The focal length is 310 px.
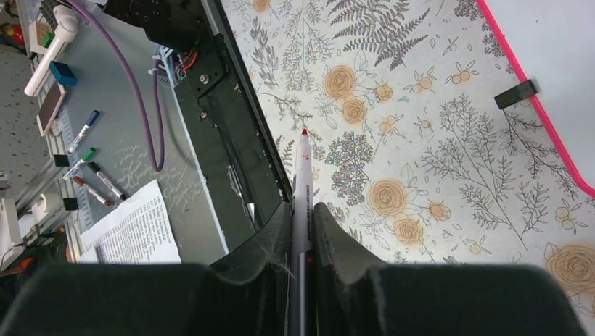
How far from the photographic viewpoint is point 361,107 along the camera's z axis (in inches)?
14.11

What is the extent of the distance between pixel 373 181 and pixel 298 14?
23.5cm

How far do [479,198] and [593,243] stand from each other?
90mm

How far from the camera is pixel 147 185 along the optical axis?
558mm

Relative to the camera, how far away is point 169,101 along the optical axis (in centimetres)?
53.4

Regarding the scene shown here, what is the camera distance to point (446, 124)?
31.2 cm

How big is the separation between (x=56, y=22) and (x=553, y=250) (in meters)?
0.951

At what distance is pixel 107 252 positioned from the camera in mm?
621

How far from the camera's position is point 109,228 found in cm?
61.6

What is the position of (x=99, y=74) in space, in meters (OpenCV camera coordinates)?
(-0.410, -0.193, 0.654)

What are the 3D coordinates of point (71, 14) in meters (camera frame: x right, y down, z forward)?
(-0.497, -0.338, 0.696)

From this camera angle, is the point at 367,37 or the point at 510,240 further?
the point at 367,37

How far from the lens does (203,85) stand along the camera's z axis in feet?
1.581

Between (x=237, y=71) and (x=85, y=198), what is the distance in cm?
47.1

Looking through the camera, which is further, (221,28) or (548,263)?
(221,28)

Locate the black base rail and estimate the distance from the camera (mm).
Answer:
[225, 116], 466 mm

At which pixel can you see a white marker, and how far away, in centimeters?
[302,170], 15.7 centimeters

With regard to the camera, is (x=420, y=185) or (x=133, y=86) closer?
(x=420, y=185)

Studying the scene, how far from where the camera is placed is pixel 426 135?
0.321 m

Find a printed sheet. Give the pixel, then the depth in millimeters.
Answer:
(135, 228), 571 millimeters
